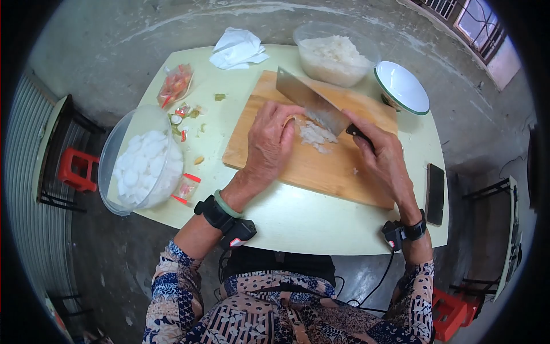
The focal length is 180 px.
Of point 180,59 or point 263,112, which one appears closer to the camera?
point 263,112

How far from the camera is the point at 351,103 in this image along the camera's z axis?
0.38m

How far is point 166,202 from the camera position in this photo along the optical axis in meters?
0.33

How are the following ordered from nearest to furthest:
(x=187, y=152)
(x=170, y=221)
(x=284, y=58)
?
(x=170, y=221)
(x=187, y=152)
(x=284, y=58)

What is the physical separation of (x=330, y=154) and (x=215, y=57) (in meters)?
0.46

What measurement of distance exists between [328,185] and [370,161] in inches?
3.78

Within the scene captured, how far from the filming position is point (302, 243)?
309mm

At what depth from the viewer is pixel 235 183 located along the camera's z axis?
285 mm

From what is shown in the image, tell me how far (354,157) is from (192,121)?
1.255ft

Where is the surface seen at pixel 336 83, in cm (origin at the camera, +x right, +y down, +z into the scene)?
(16.5, -22.3, 40.3)

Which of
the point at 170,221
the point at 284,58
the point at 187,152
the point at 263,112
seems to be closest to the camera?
the point at 263,112

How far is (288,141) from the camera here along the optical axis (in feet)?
0.92

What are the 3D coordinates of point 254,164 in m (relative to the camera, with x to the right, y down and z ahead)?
(-0.030, -0.007, 0.279)

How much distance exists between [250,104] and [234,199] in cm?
22.7

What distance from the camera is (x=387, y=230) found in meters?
0.26

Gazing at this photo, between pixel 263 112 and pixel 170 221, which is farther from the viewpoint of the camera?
pixel 170 221

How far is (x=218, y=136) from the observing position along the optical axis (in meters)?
0.38

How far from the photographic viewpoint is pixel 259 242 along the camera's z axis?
31.1cm

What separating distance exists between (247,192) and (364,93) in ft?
1.35

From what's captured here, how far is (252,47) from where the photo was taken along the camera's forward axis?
0.45 m

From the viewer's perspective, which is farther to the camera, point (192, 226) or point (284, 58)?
point (284, 58)

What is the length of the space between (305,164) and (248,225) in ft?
0.51

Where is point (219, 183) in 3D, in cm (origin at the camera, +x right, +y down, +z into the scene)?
(-11.1, 3.2, 35.1)
